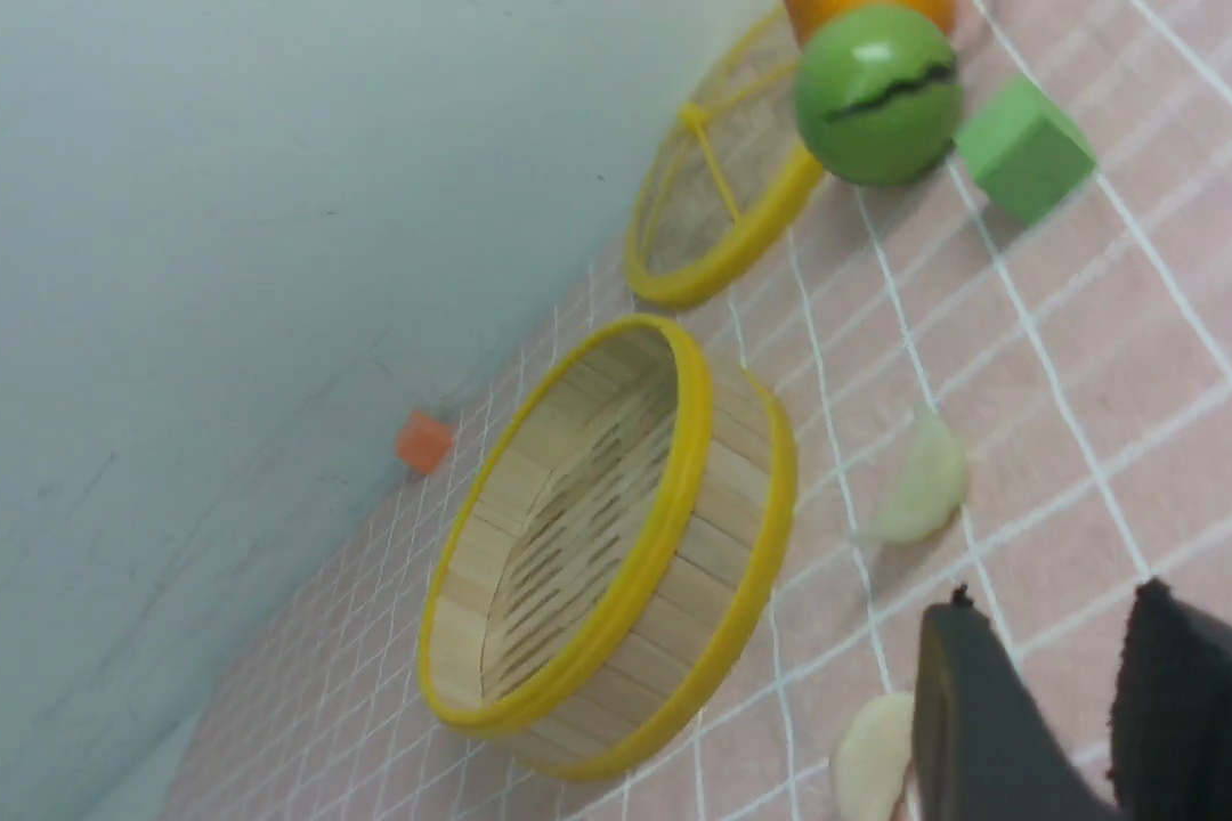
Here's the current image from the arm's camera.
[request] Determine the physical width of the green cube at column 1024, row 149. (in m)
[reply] 0.047 m.
